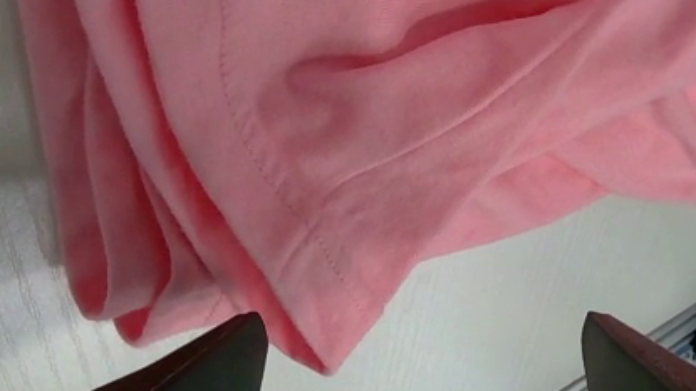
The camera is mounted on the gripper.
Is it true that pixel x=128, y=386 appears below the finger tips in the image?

yep

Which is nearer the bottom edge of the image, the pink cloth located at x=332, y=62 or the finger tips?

the finger tips

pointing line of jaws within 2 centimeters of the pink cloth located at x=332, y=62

nope

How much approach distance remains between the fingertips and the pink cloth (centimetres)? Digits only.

4.1

